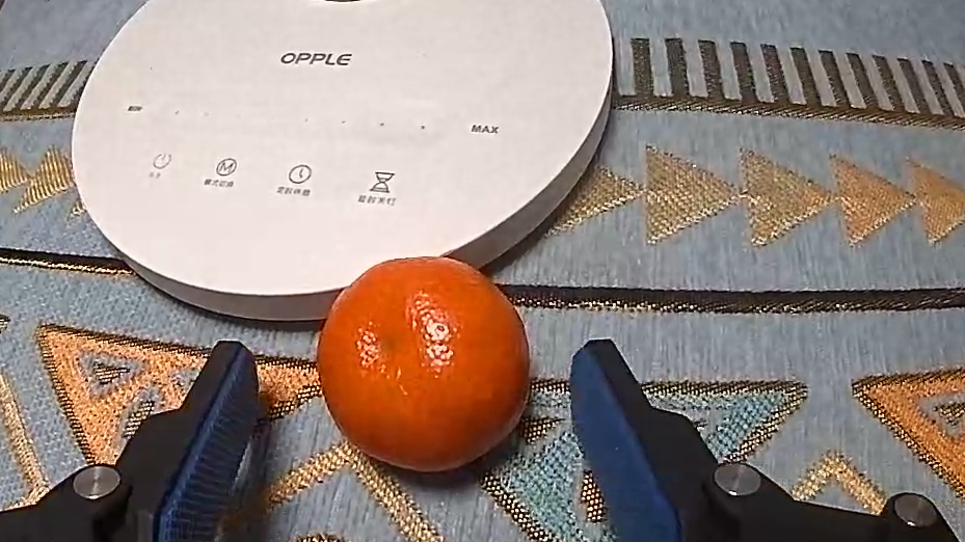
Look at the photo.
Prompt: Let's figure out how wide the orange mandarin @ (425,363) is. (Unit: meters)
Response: about 0.036 meters

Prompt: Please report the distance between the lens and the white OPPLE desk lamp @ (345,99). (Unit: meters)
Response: about 0.160 meters

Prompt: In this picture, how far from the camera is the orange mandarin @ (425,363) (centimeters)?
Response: about 9.8 centimeters

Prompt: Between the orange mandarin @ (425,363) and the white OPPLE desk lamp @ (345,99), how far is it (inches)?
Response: about 3.2 inches

